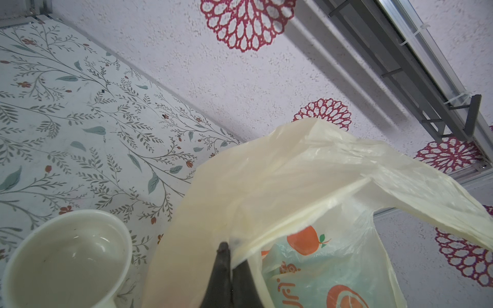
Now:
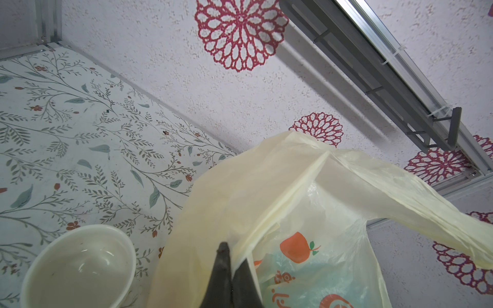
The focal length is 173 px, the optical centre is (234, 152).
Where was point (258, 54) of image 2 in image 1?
[265, 32]
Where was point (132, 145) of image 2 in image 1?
[129, 128]
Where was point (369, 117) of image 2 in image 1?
[379, 104]
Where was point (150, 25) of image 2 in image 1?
out of view
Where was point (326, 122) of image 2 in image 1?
[334, 109]
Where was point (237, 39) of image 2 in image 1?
[243, 15]
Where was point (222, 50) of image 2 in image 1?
[226, 27]
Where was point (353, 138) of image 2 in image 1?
[361, 127]
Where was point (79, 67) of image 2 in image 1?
[71, 43]
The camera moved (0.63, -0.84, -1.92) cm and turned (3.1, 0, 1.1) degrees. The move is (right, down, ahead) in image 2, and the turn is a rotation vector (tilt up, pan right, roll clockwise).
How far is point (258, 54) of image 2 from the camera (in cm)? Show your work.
Match in image 1: (265, 32)
Lens distortion: small, but non-square pixels can throw off triangulation
Depth by eye ≈ 42.4 cm
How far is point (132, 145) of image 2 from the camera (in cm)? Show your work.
Match in image 1: (129, 128)
Lens distortion: small
Without the rotation = (129, 128) rotated by (-3.1, 0, -1.1) degrees = (129, 139)
Shift in y = 139 - 145 = -6 px, too small to triangulate
Depth by eye ≈ 36.0 cm
